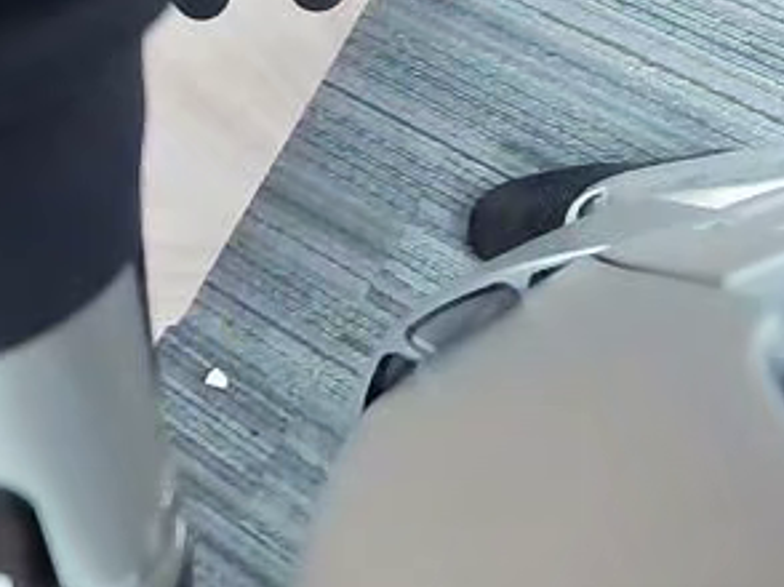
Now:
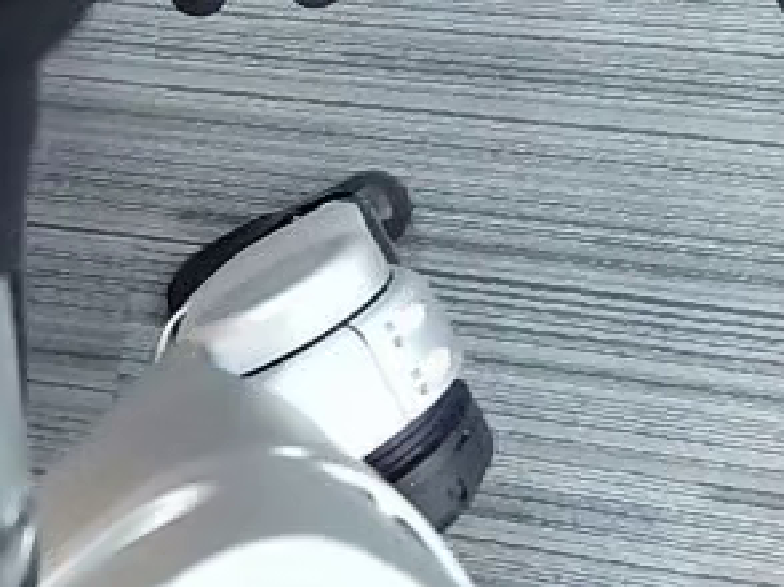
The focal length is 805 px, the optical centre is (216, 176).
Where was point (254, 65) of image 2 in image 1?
[643, 21]
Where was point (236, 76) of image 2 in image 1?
[618, 25]
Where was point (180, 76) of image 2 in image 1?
[557, 4]
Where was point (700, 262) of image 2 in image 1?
out of view
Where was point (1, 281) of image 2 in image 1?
on the gripper
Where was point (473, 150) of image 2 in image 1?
out of view
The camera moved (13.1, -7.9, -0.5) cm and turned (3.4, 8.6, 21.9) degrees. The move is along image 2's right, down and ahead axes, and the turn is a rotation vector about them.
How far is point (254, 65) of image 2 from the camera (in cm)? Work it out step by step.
Match in image 1: (643, 21)
Lens distortion: small
With the camera's turn undone = (643, 21) rotated by (-3.4, -8.6, -21.9) degrees = (425, -39)
Disparity in x = 425 - 254 = 171 px
Pixels from centre = 425 - 216 = 209 px
Depth = (focal length * move right - pixels from centre * move ahead) / disparity = (805 * 13.1 - 209 * (-0.5)) / 171 = (10545.5 - (-104.5)) / 171 = 10650 / 171 = 62.3 cm
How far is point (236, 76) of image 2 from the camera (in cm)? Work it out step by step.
Match in image 1: (618, 25)
Lens distortion: small
With the camera's turn undone = (618, 25) rotated by (-3.4, -8.6, -21.9) degrees = (406, -28)
Disparity in x = 406 - 236 = 170 px
Pixels from centre = 406 - 216 = 190 px
Depth = (focal length * move right - pixels from centre * move ahead) / disparity = (805 * 13.1 - 190 * (-0.5)) / 170 = (10545.5 - (-95)) / 170 = 10640.5 / 170 = 62.6 cm
